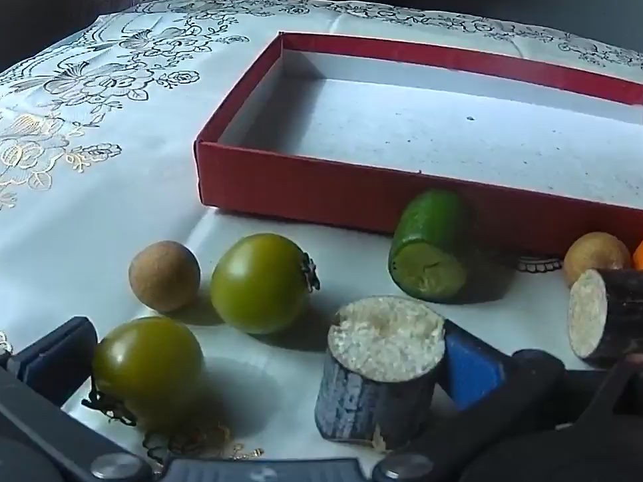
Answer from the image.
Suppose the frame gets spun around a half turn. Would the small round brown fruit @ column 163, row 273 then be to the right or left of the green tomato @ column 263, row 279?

right

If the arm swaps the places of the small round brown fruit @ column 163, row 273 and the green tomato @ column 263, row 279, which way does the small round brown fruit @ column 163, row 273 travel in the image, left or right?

right

